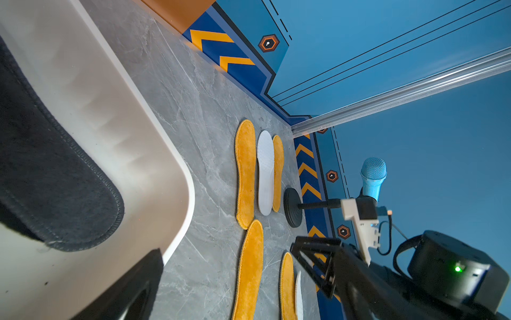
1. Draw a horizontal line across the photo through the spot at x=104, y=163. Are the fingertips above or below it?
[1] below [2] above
1
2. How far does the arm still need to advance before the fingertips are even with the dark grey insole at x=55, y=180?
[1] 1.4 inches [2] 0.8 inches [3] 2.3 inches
3
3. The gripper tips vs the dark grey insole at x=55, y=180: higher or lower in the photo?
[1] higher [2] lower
2
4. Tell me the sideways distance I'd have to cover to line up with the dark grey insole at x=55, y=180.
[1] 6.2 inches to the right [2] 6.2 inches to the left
2
